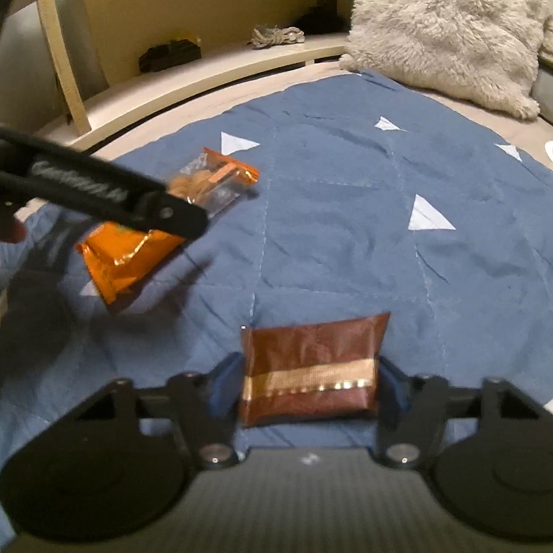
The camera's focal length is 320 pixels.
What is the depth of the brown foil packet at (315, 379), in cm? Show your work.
Real span ≈ 4.6 cm
Endpoints: (310, 325), (320, 417)
Span in pixels = √((320 - 310)² + (417 - 325)²) = 93 px
Depth = focal length × real span / span in pixels = 320 × 4.6 / 93 = 15.8 cm
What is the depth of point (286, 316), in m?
0.174
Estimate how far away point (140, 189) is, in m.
0.109
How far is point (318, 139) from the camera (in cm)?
26.9
